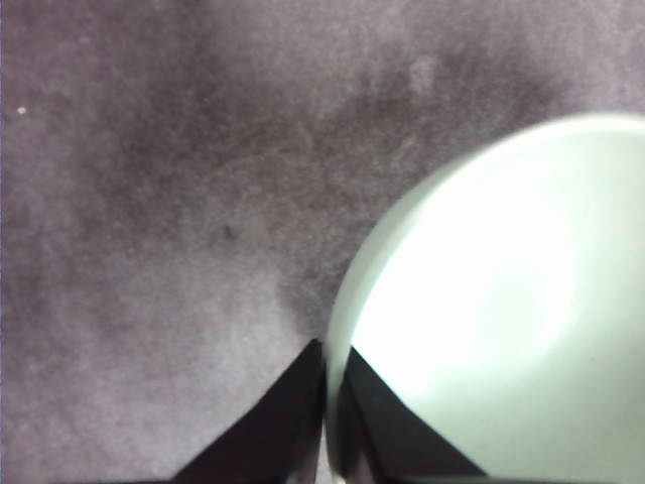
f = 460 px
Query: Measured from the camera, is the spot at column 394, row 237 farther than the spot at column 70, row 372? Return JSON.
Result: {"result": false}
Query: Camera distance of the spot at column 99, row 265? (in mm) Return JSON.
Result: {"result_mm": 135}
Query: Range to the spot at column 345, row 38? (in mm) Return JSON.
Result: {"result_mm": 148}
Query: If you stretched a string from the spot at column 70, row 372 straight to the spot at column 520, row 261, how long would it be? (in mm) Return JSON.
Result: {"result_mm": 144}
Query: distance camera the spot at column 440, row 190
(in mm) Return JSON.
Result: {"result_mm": 93}
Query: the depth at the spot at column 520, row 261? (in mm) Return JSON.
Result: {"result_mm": 151}
